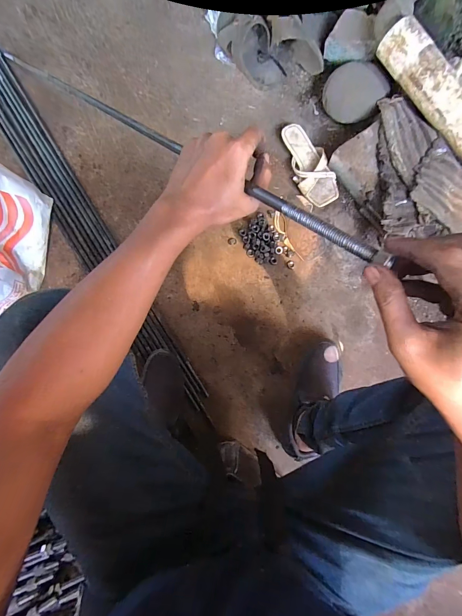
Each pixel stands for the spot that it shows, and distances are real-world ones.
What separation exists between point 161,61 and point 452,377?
42.45 inches

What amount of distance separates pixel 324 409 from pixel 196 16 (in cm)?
113.4

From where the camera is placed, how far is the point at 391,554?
342mm

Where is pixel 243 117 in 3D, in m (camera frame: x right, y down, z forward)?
(0.036, -0.532, 0.862)

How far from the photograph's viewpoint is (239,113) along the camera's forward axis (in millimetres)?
864

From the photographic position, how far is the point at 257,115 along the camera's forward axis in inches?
33.94

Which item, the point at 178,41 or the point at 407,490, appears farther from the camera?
the point at 178,41

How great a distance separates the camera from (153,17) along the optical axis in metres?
0.910

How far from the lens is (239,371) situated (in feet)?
2.445

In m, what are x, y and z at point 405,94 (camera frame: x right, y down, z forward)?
(0.436, -0.533, 0.768)

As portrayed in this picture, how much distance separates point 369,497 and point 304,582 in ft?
0.382

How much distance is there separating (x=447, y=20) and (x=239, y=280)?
802 mm

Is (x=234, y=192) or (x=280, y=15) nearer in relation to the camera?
(x=234, y=192)

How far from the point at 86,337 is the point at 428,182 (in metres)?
0.800

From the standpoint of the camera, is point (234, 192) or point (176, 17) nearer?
point (234, 192)

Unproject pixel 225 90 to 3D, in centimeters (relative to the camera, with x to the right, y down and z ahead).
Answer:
(-1.5, -61.4, 87.1)

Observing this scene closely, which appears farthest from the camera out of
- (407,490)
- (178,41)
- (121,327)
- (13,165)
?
(178,41)

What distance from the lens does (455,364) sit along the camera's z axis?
191 millimetres

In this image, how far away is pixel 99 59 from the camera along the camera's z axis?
874mm

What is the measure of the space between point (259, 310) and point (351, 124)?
56.8 cm

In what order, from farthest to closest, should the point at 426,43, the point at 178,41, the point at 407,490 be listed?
1. the point at 178,41
2. the point at 426,43
3. the point at 407,490

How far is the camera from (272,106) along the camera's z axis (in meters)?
0.862

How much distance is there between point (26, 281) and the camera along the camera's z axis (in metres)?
0.718
